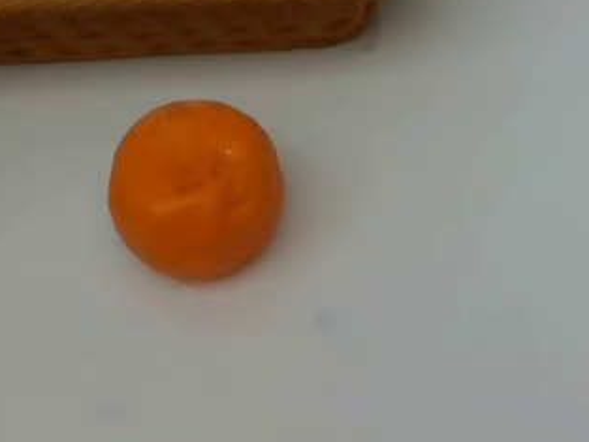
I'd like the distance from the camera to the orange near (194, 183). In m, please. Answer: 0.446 meters.
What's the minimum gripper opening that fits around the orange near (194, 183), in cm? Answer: It's about 6.8 centimeters across.
